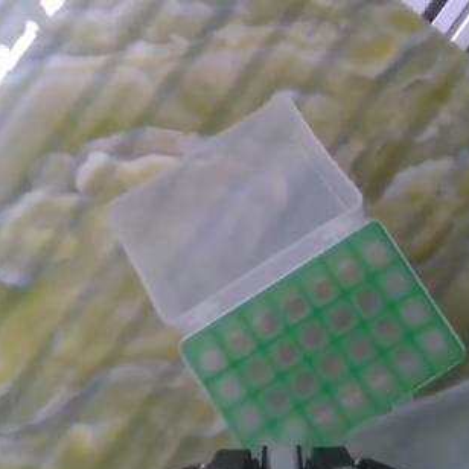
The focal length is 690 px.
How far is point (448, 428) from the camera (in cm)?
48.2
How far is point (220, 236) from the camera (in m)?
0.48
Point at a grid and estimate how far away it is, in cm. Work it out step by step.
Position in the image: (335, 343)
Edges: (222, 415), (422, 287)
Span in the image = √((422 - 222)² + (415 - 287)²) = 237 px
Real span ≈ 12.0 cm
Distance from the camera = focal length · real span / span in the image = 690 · 12.0 / 237 = 34.9 cm
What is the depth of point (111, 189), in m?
0.48
